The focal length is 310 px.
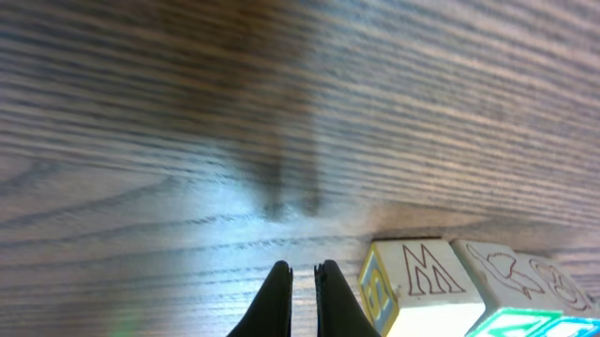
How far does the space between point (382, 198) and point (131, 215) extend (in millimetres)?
83

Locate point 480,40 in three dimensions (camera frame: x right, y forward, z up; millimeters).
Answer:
(45, 76, 32)

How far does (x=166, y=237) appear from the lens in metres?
0.104

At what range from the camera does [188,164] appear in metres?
0.087

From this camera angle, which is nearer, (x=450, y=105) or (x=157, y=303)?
(x=450, y=105)

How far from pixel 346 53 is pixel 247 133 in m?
0.033

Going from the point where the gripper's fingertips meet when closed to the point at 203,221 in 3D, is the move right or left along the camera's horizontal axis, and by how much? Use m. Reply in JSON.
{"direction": "left", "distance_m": 0.031}

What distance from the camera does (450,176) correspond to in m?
0.103

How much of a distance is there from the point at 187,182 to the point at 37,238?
0.179 ft

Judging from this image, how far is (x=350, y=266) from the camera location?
0.126 metres

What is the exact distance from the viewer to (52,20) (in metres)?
0.063

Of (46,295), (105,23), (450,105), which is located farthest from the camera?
(46,295)

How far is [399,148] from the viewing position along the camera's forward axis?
9.3 centimetres

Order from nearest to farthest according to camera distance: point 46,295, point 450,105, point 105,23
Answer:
1. point 105,23
2. point 450,105
3. point 46,295

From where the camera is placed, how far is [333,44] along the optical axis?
7.2 cm

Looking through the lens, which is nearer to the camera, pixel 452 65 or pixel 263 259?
pixel 452 65

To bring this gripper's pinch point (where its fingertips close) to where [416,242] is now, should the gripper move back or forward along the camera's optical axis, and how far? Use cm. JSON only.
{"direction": "forward", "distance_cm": 2.3}

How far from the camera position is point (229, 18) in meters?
0.066

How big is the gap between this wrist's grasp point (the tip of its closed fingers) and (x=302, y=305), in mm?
55

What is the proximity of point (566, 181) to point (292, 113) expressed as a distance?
0.106 meters

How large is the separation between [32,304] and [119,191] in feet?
0.239

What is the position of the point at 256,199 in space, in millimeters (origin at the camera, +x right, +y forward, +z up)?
(-14, 99, -10)

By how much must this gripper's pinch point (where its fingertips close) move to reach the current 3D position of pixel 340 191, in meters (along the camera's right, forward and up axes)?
(0.014, 0.006, 0.026)

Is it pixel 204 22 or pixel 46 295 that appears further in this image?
pixel 46 295

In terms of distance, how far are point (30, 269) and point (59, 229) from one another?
0.025 metres

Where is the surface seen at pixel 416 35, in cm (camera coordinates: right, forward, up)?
(2.8, 7.3, 3.3)

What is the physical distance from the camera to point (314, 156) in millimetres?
91
